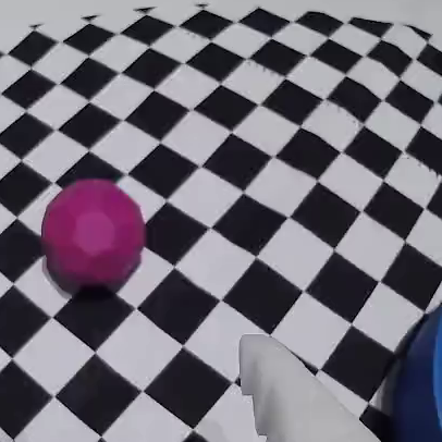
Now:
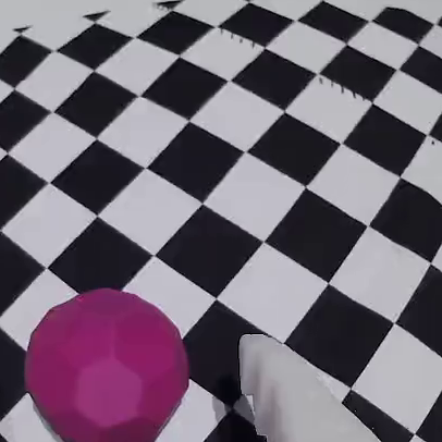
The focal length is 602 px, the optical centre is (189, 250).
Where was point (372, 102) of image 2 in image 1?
[285, 78]
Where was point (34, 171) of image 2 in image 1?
[45, 122]
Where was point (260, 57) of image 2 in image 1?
[207, 47]
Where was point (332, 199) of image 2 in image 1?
[249, 140]
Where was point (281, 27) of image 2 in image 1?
[224, 27]
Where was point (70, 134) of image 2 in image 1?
[71, 98]
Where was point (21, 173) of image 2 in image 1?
[36, 124]
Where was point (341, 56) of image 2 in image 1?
[266, 46]
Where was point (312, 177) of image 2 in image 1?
[236, 126]
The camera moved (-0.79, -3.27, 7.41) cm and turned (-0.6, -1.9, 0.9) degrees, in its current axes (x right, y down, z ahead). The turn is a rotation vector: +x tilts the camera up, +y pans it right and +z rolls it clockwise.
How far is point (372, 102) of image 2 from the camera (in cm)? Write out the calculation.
In image 1: (285, 78)
Lens distortion: too large to triangulate
Depth: about 17.4 cm
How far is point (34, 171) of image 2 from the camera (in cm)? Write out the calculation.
In image 1: (45, 122)
Lens distortion: too large to triangulate
Depth: about 17.2 cm
